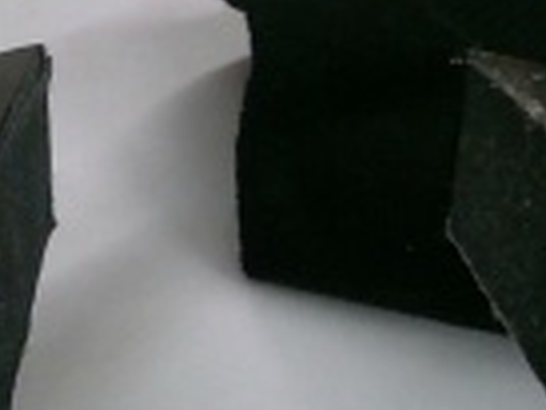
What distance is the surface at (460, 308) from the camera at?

0.157 m

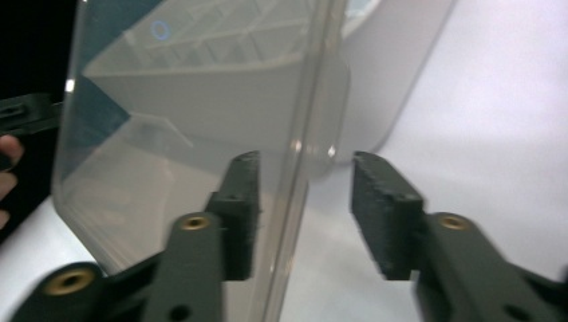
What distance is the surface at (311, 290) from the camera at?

0.136 m

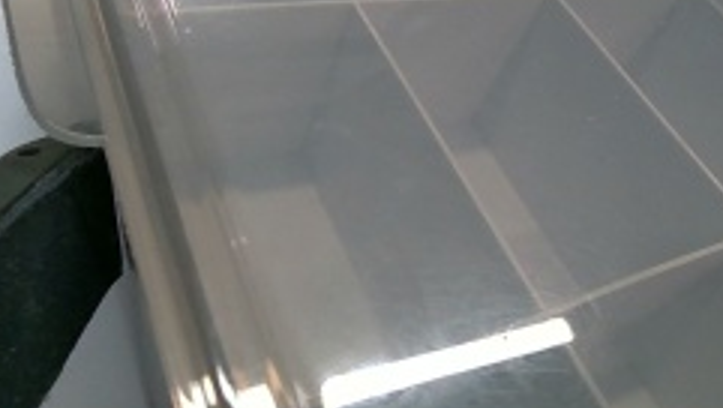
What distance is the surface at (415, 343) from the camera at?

0.091 m

